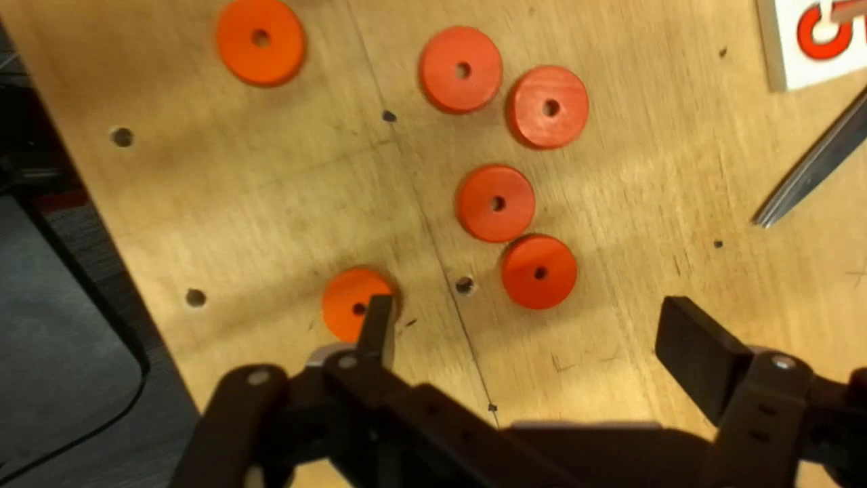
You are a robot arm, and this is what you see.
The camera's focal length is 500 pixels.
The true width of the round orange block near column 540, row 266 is 3.7 cm.
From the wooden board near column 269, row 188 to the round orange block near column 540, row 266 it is 13.2 cm.
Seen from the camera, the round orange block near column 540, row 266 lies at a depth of 24.0 cm.
